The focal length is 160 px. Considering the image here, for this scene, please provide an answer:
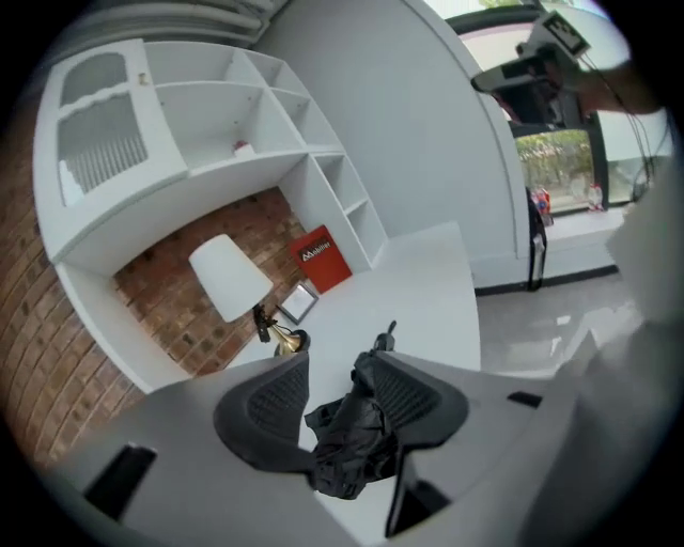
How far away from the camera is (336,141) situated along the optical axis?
0.650m

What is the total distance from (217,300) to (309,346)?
0.934ft

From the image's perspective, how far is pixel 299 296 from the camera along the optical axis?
639mm

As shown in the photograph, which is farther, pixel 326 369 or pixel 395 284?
pixel 395 284

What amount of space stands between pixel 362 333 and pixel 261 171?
22.37 inches

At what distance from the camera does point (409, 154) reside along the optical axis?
2.648ft

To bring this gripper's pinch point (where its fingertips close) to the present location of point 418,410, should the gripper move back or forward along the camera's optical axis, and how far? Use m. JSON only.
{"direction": "back", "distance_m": 0.051}

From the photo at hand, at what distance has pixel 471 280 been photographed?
1.177ft

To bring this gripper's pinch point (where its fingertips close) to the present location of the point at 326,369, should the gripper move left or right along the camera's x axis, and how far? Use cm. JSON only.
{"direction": "left", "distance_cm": 4.4}

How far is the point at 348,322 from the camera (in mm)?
472

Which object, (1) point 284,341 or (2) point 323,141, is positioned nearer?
(1) point 284,341

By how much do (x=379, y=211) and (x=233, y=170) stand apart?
3.242 feet

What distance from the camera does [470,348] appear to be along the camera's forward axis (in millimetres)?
232

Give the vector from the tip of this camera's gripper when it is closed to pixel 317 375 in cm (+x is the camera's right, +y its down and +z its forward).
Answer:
(-6.5, 20.0, 24.4)

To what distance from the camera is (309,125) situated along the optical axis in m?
0.637

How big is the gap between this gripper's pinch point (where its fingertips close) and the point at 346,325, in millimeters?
369

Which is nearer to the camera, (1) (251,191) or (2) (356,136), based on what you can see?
(1) (251,191)

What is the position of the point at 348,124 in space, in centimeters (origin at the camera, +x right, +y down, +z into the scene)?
(5.0, -96.5, 83.1)

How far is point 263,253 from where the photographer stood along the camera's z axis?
639mm

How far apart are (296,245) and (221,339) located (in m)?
0.448

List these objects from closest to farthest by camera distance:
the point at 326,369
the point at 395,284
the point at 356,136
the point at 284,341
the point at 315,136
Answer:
the point at 326,369 → the point at 284,341 → the point at 395,284 → the point at 315,136 → the point at 356,136

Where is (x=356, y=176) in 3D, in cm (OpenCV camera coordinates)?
(7.5, -47.3, 72.6)

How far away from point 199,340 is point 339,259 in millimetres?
609

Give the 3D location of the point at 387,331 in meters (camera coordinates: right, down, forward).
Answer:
(0.112, 0.145, 0.373)

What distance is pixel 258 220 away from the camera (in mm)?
634

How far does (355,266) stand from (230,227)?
0.541 m

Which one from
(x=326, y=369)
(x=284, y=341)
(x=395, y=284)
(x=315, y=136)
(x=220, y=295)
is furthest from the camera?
(x=315, y=136)
